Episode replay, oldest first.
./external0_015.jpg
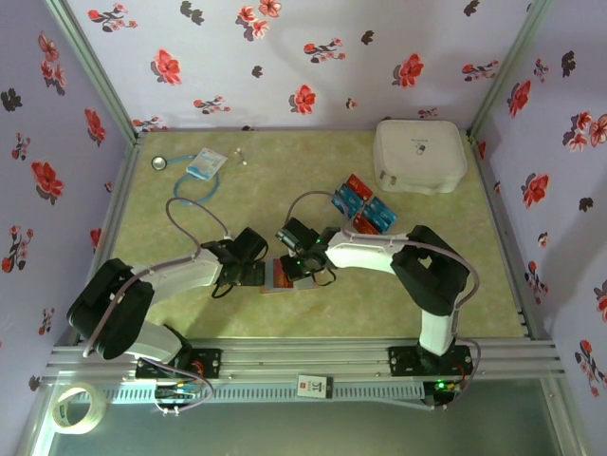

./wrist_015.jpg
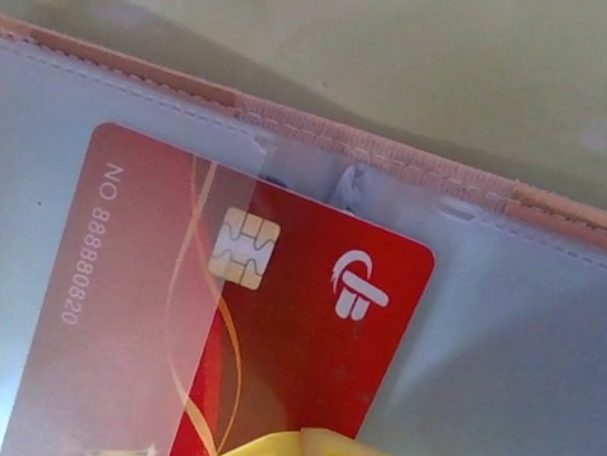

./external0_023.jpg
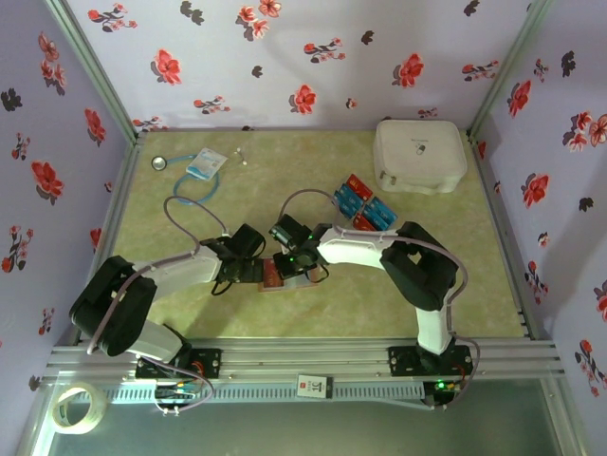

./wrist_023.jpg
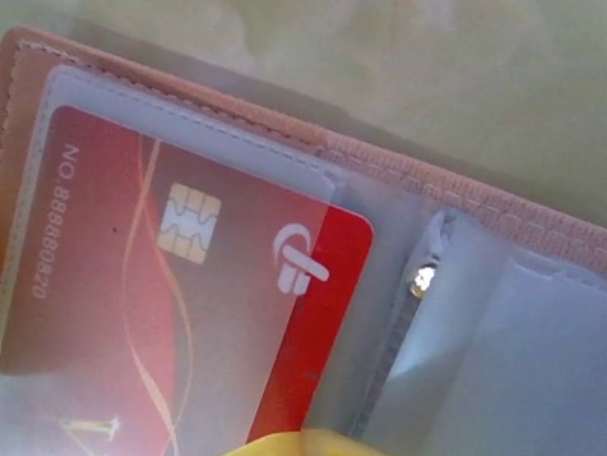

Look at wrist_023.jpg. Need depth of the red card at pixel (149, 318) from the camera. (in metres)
0.097 m

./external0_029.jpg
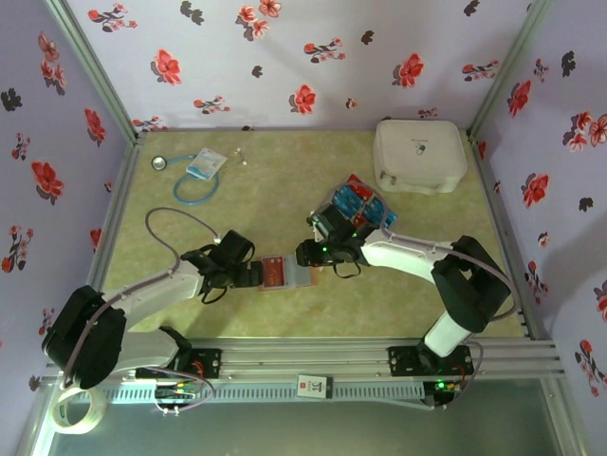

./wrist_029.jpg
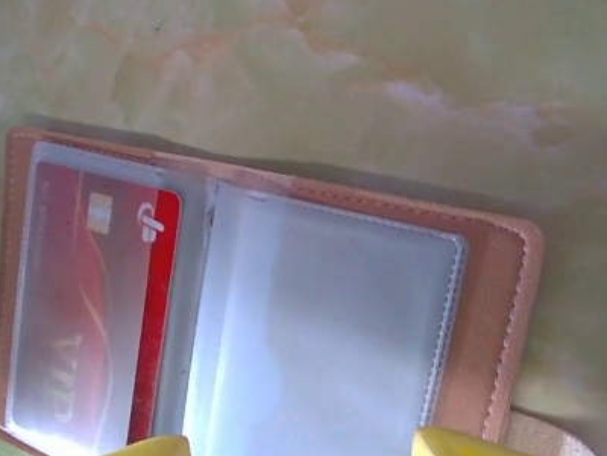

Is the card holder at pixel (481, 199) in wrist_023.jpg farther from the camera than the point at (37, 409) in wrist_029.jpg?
no

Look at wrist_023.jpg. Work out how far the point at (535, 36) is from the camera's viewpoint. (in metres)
0.082 m

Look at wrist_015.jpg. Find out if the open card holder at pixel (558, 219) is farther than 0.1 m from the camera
no

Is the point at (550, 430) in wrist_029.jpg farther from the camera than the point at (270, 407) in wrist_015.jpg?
yes

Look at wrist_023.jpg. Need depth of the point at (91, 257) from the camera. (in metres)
0.099 m

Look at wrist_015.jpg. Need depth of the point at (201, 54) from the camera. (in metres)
0.100 m

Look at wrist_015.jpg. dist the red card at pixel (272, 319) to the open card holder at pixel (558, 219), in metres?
0.045 m

